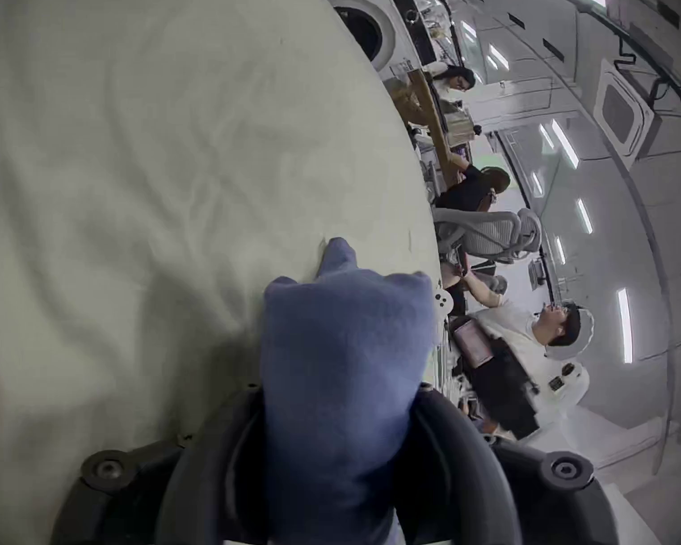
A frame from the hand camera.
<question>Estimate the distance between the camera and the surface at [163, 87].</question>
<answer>3.0 inches</answer>
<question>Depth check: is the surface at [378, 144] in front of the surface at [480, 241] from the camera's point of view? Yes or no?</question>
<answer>yes</answer>
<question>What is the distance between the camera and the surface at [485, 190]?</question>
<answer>54.3 inches</answer>
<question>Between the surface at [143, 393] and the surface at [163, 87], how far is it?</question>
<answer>5.1 inches</answer>
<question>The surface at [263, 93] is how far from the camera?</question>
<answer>5.7 inches</answer>
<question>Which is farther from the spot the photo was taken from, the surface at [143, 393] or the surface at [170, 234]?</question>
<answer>the surface at [170, 234]</answer>
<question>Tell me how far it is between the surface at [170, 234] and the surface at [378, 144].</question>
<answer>16.2 inches</answer>
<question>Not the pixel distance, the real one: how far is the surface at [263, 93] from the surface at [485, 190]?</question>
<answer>63.6 inches</answer>
